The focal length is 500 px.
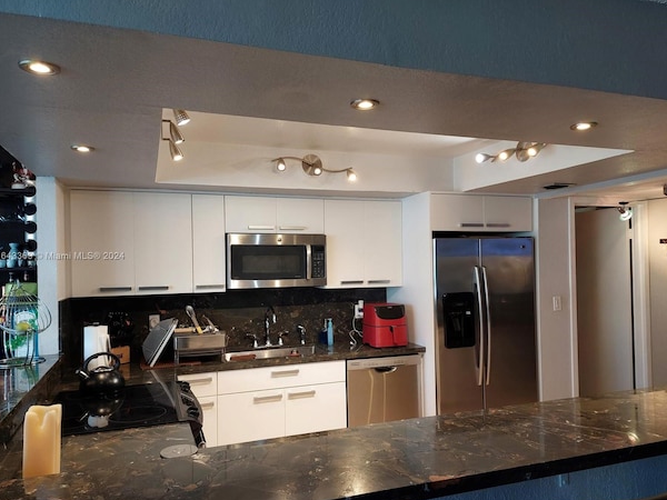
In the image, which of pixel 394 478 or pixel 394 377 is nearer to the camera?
pixel 394 478

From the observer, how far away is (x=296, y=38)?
3.93 ft

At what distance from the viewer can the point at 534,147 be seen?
2.97 m

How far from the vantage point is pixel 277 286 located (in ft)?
12.2

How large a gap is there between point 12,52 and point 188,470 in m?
1.06

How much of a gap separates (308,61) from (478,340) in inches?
121

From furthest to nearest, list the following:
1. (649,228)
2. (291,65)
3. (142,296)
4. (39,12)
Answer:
1. (649,228)
2. (142,296)
3. (291,65)
4. (39,12)

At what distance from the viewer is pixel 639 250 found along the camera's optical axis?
452cm

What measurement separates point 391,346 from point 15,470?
8.75 ft

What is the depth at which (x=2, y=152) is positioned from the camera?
3.05 m

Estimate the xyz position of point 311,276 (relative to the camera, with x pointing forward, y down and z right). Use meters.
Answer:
(3.82, 0.20, -0.17)

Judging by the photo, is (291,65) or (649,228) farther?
(649,228)

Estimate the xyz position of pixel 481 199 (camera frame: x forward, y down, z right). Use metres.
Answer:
(3.93, -0.40, 1.18)

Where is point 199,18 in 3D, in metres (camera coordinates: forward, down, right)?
(1.11, -0.51, -0.30)

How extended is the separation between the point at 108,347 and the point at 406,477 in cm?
254

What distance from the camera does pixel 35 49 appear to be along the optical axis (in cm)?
115

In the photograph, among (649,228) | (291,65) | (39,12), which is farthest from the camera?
(649,228)

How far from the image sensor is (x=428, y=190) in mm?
3836

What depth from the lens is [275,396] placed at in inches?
138

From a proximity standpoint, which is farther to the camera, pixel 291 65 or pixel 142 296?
pixel 142 296

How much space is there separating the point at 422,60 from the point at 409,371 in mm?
2921

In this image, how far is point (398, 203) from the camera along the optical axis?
416 centimetres

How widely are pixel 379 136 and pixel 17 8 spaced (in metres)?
2.43
